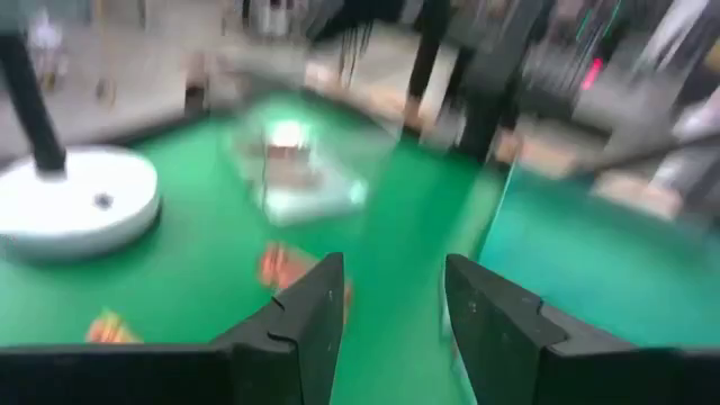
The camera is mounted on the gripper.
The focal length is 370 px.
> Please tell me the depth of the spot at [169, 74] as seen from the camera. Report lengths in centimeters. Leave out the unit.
270.8
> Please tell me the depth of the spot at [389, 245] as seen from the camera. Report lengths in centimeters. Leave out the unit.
38.9
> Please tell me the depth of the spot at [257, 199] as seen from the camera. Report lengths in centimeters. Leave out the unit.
40.4
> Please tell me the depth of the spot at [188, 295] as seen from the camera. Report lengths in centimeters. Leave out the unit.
29.0
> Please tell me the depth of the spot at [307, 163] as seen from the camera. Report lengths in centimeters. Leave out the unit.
48.5
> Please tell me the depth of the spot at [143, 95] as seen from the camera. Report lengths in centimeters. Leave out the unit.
236.8
